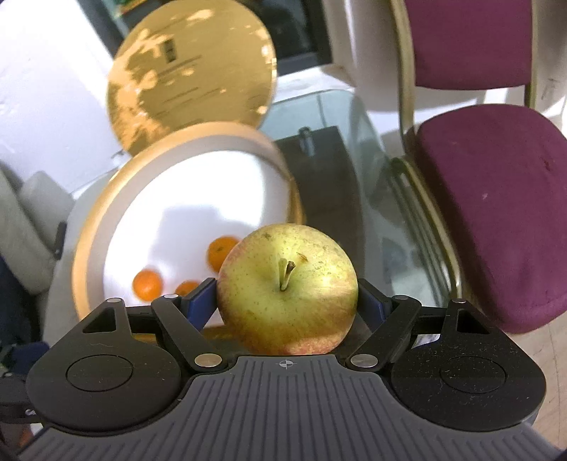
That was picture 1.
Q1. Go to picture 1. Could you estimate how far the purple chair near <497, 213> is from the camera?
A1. 27.4 centimeters

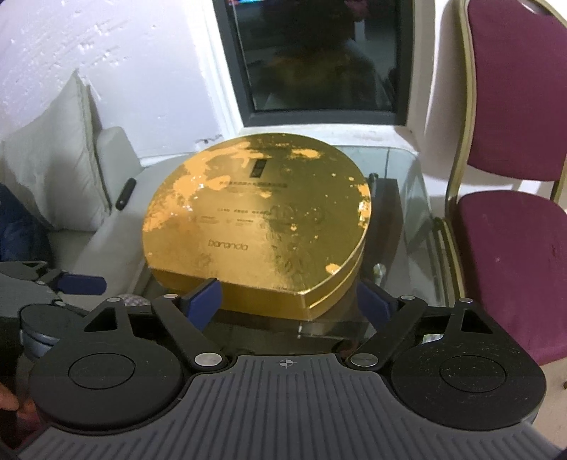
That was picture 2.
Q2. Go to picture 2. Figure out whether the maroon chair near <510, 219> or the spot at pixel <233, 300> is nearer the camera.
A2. The spot at pixel <233, 300>

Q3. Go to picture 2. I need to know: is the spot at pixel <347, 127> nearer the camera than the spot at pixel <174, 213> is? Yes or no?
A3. No

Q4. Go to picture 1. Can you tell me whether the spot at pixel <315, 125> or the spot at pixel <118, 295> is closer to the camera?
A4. The spot at pixel <118, 295>

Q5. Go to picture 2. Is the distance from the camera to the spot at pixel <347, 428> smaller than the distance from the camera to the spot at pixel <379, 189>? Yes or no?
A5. Yes

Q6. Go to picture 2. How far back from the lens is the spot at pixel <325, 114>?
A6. 68.2 centimeters

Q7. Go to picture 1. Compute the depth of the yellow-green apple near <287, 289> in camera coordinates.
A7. 11.0 centimeters

